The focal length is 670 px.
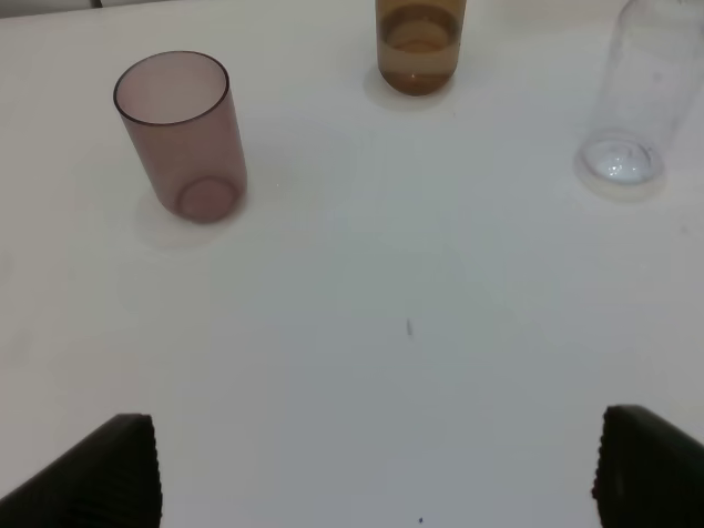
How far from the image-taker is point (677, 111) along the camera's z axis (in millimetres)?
414

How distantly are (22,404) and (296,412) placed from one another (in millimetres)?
148

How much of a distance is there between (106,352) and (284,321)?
0.10 meters

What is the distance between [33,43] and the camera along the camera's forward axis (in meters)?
0.58

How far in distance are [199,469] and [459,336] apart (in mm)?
156

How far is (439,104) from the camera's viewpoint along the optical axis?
508 mm

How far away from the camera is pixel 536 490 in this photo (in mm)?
325

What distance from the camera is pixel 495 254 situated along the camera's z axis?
416 mm

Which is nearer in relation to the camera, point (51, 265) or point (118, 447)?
point (118, 447)

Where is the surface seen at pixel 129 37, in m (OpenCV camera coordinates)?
(-0.190, -0.193, 0.579)

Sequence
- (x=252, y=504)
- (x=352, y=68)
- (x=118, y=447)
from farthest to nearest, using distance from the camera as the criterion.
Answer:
(x=352, y=68), (x=252, y=504), (x=118, y=447)

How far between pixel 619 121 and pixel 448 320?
0.563 ft

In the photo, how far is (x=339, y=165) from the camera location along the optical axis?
47.1cm

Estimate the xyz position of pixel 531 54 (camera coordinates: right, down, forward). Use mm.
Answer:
(143, -167, 542)

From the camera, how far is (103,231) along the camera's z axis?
0.44m

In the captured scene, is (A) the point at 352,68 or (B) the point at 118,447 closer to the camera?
(B) the point at 118,447

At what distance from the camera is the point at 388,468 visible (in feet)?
1.10
